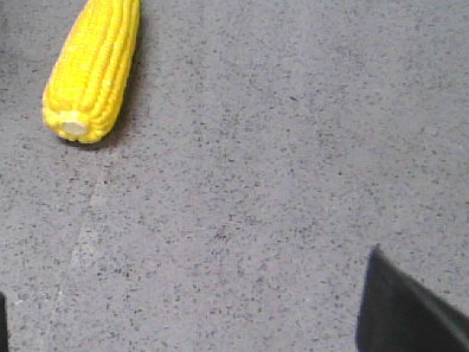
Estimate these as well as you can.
### Which way is the yellow corn seen at (x=83, y=94), left or right of the gripper jaws?
a: left
b: right
a

### Along the approach axis only, how far from the fingertips to the yellow corn seen at (x=83, y=94)?
a: 2.3 in
b: 1.1 in
c: 10.2 in
d: 4.8 in
c

